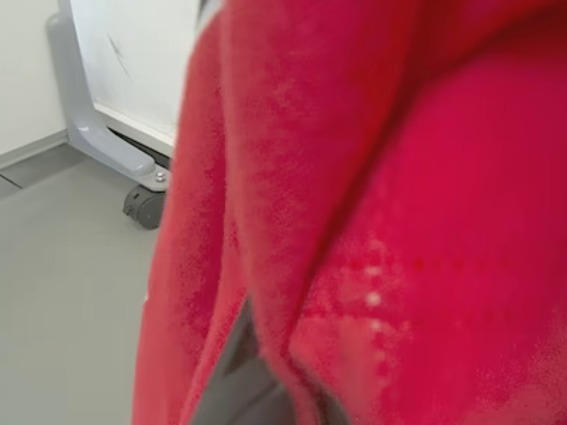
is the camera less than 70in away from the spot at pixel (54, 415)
yes
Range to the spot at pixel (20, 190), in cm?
104.6cm
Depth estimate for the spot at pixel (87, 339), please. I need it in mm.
791mm
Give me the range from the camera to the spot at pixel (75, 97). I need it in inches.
39.0in
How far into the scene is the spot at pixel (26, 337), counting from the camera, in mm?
799mm
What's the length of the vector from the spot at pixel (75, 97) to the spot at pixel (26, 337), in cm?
35.6cm
